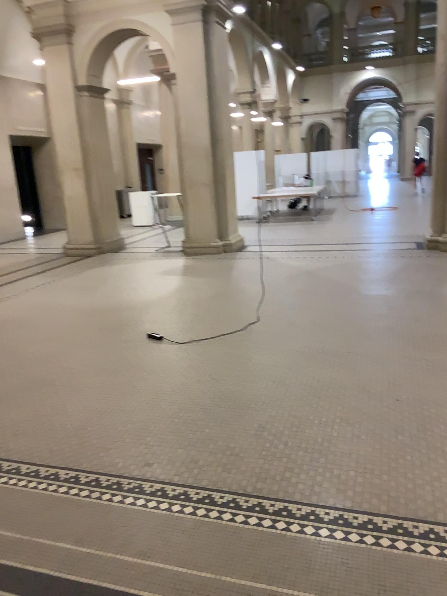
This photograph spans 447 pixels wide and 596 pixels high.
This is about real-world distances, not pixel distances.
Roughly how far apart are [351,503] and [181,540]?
0.79 m

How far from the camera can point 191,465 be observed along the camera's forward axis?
264cm

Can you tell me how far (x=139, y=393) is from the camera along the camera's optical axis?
355 cm

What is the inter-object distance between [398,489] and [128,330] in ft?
10.4

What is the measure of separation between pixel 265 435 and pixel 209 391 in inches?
28.6

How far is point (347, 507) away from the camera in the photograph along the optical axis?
2.24 meters

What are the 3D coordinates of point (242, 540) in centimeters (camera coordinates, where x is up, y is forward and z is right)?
(-106, 210, 8)

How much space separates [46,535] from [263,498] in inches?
39.0

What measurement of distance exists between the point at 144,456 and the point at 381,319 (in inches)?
112

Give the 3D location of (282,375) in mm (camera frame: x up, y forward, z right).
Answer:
(-625, 3705, 444)

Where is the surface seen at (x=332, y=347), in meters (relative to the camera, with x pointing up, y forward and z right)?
(-0.47, 4.16, 0.93)

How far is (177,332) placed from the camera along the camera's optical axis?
4770mm

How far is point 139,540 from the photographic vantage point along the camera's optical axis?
2135mm

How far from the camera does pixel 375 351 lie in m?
4.02

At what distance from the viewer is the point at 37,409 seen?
11.1 ft

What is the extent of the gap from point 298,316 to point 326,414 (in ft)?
6.40

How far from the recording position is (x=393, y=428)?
2.87 m

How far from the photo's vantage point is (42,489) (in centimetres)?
254
